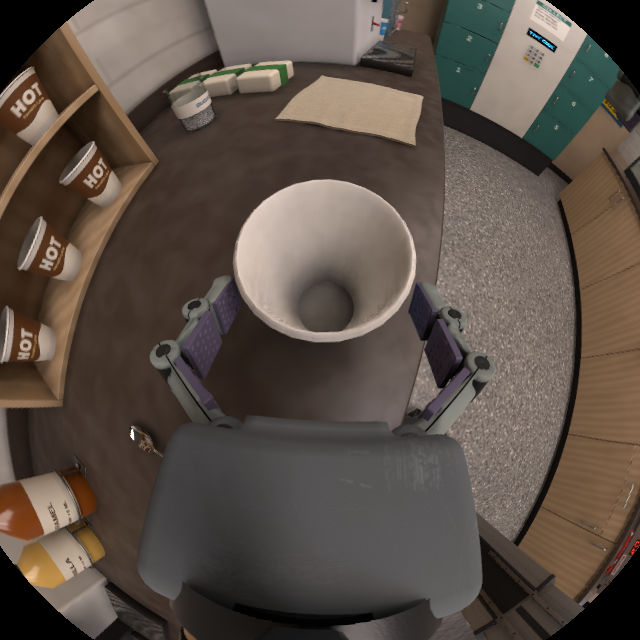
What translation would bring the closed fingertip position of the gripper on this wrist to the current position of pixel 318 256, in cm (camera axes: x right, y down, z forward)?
(-0.4, -3.7, 5.4)

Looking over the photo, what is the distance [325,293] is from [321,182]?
0.413 feet

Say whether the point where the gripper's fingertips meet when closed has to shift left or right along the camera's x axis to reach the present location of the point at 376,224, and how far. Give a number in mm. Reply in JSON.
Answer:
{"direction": "right", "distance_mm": 31}

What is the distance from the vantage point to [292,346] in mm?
226

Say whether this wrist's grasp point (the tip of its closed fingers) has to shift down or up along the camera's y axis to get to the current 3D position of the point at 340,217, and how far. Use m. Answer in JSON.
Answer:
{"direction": "up", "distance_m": 0.051}

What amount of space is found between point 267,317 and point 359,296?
12.1 cm

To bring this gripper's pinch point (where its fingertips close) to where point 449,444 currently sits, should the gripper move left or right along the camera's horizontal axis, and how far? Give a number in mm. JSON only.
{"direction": "right", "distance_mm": 28}

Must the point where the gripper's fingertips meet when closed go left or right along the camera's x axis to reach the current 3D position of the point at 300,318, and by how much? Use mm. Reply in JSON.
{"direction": "left", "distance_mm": 22}

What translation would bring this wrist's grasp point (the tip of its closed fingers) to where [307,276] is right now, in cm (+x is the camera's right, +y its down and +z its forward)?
(-1.5, -2.4, 7.8)

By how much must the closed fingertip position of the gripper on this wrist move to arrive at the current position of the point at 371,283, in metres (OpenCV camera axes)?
(0.036, -0.011, 0.033)

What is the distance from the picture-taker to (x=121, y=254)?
0.26 metres

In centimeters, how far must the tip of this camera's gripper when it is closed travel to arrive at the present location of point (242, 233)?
5.8

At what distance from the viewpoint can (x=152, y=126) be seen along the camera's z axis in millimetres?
341

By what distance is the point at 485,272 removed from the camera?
1.18 m

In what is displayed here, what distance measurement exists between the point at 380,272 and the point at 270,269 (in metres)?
0.07

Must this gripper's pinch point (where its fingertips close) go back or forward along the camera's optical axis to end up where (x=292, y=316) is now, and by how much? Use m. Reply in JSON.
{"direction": "forward", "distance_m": 0.056}

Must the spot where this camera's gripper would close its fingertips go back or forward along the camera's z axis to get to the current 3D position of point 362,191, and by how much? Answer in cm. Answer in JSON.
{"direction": "back", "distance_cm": 2.1}

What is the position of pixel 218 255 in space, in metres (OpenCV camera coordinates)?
(-0.117, -0.075, 0.249)

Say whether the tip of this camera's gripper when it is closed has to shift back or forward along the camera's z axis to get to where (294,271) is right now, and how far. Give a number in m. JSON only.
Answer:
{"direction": "forward", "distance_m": 0.054}

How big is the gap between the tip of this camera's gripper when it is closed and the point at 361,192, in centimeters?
6.3
